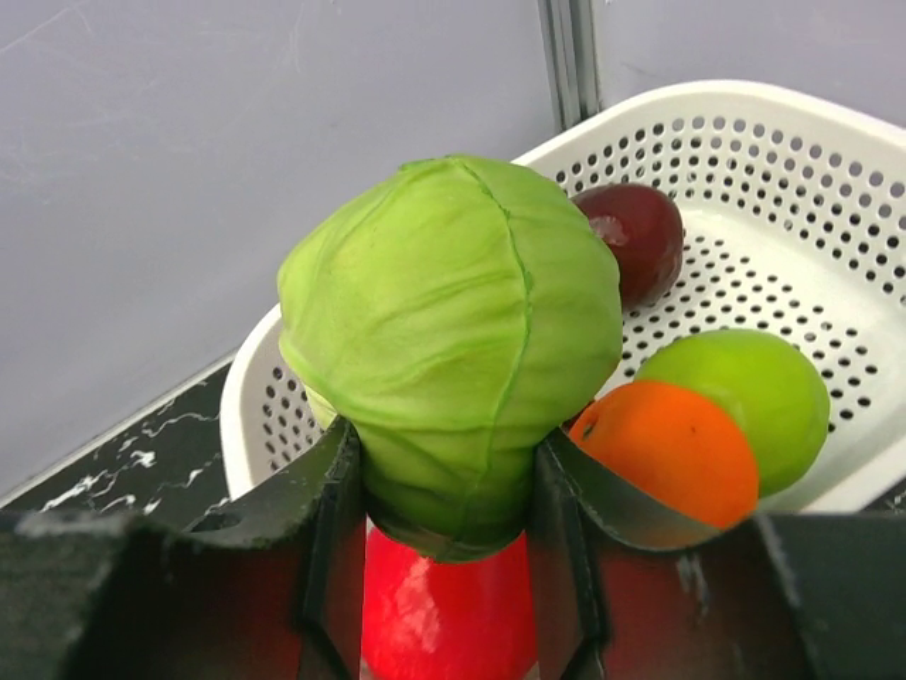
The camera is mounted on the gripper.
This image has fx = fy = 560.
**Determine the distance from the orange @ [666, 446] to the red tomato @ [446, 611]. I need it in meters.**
The actual distance between the orange @ [666, 446] and the red tomato @ [446, 611] is close to 0.091 m.

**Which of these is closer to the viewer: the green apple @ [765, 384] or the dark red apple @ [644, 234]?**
Of the green apple @ [765, 384] and the dark red apple @ [644, 234], the camera is closer to the green apple.

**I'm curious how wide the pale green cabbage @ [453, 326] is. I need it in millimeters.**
For the pale green cabbage @ [453, 326], the width is 68 mm.

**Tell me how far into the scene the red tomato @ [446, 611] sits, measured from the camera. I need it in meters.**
The red tomato @ [446, 611] sits 0.185 m from the camera.

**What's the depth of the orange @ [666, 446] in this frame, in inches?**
The estimated depth of the orange @ [666, 446] from the camera is 7.1 in.

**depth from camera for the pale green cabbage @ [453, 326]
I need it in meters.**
The camera sees the pale green cabbage @ [453, 326] at a depth of 0.105 m.

